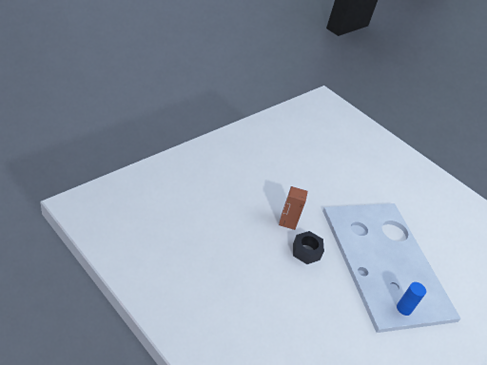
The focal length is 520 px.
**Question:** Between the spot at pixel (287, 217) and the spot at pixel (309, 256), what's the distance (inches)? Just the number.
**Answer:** 3

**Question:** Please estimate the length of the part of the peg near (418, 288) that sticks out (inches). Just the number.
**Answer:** 2

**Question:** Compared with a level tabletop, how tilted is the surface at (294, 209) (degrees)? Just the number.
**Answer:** 90

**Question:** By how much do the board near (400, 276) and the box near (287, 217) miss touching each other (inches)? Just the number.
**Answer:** 2

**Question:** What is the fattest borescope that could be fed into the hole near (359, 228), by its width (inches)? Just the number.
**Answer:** 1

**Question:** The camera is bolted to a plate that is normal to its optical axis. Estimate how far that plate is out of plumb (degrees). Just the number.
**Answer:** 43

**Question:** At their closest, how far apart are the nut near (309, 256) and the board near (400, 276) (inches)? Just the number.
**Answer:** 1

